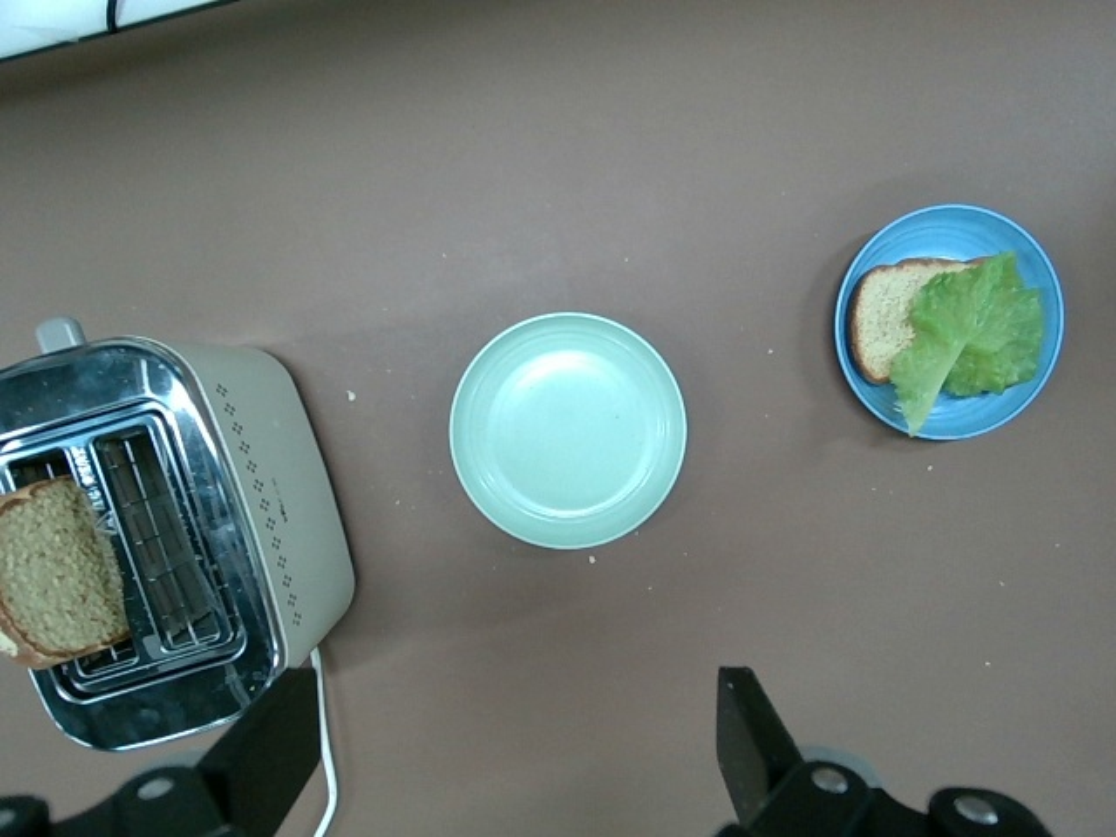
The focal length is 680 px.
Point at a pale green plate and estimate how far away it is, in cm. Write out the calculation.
Pixel: (571, 429)
Opposite edges: (484, 347), (652, 515)
Size in pixels = sqrt((652 - 484)**2 + (515 - 347)**2) = 238 px
Actual size ~ 20.0 cm
Depth = focal length * actual size / size in pixels = 680 * 20.0 / 238 = 57.1 cm
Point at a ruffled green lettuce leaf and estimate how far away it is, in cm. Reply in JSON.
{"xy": [975, 323], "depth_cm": 54.4}
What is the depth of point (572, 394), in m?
0.582
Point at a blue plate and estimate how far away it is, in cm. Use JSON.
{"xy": [1017, 400], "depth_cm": 58.0}
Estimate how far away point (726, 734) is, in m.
0.141
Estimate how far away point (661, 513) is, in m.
0.599
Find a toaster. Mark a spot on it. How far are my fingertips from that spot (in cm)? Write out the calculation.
Where the fingertips would meet: at (521, 681), depth ~ 16.4 cm
Toaster: at (265, 506), depth ~ 44.3 cm
Ahead = object depth - fingertip depth = 44.3 - 16.4 = 27.9 cm
Right of the fingertips ~ -18.5 cm
Down from the fingertips ~ -0.9 cm
Straight-line distance = sqrt(ahead**2 + right**2 + down**2) = sqrt(27.9**2 + (-18.5)**2 + (-0.9)**2) = 33.5 cm
